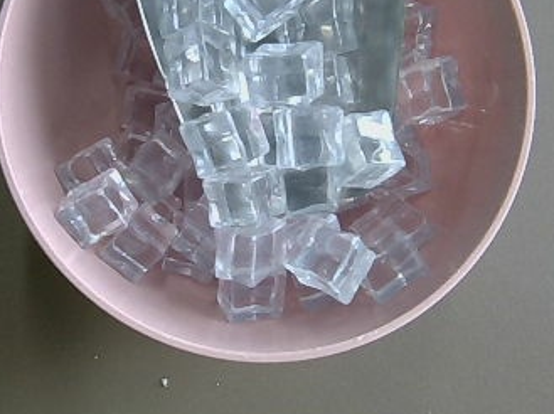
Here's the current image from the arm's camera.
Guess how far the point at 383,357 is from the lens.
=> Roughly 38.6 centimeters
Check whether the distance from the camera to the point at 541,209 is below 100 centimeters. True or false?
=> True
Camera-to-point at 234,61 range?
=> Roughly 29.0 centimeters
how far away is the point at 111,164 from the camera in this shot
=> Roughly 32.5 centimeters
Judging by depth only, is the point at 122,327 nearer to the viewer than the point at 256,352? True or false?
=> False
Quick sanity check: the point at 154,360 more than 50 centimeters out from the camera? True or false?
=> False
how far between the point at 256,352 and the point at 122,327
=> Roughly 11.0 centimeters
